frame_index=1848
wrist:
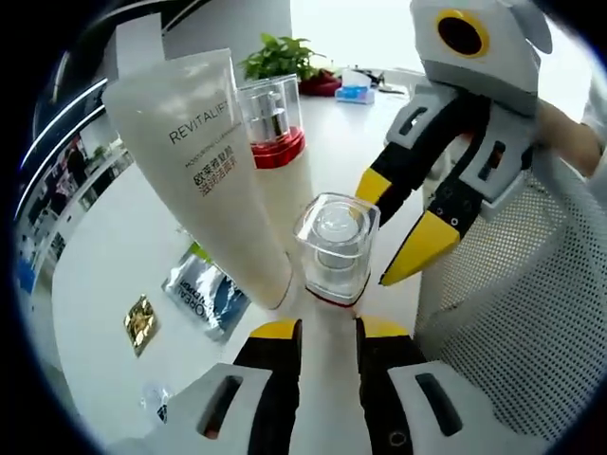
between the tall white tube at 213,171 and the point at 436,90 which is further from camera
The point at 436,90.

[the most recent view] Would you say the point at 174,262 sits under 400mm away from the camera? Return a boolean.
True

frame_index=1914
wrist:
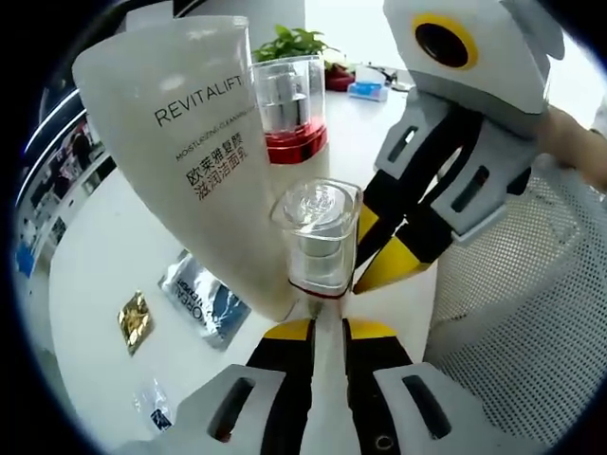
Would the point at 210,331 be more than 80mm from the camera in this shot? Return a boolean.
True

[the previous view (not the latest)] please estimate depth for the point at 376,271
About 189mm.

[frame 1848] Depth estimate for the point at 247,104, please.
About 78mm.

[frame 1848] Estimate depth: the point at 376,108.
About 590mm.

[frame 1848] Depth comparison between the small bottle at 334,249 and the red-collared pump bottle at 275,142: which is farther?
The red-collared pump bottle.

